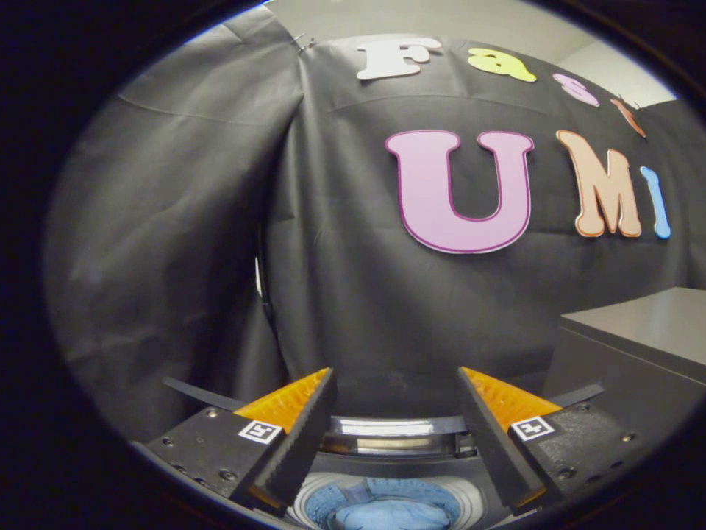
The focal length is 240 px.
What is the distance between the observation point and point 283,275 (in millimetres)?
461

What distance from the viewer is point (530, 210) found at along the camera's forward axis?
1.199 feet

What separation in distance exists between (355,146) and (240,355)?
0.532m

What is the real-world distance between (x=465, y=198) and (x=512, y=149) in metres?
0.173

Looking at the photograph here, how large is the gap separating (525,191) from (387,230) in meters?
0.295

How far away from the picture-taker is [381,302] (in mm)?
452

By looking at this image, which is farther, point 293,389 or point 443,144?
point 443,144

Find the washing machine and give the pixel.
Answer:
(396, 441)

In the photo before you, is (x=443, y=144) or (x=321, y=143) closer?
(x=443, y=144)

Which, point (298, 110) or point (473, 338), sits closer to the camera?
point (473, 338)

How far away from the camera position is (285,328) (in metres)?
0.470

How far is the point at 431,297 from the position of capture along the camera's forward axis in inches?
16.94

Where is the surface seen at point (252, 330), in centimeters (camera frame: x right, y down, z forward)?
(-20.7, 14.4, 43.7)

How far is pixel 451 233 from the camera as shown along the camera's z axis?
1.359ft

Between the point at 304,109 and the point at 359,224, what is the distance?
1.279ft

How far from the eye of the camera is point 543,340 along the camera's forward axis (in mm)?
369

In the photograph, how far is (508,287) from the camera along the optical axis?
39.2cm

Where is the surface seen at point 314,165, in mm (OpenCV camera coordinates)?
(-91, -239, 472)
